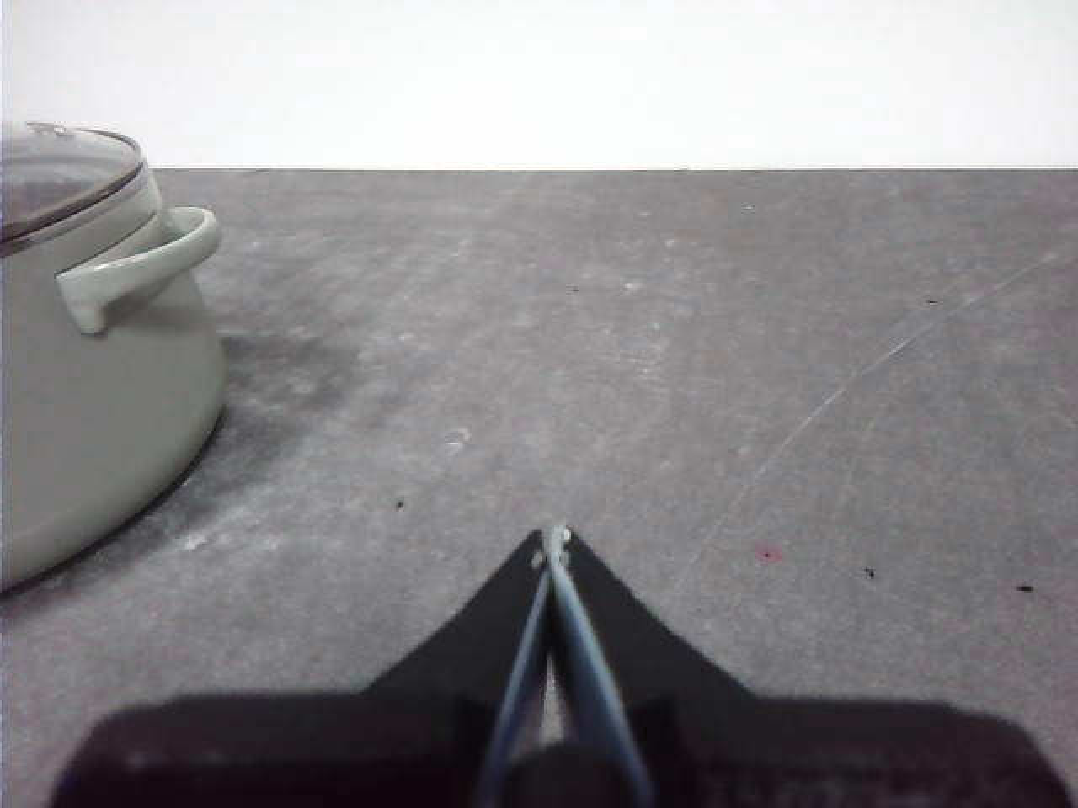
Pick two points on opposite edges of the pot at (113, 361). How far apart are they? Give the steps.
Real span ≈ 18.2 cm
Edges: (112, 135), (112, 527)
Span in the image = 527 - 135 = 392 px
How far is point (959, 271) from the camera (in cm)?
50.0
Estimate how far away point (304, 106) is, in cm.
80.6
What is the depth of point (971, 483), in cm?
32.2
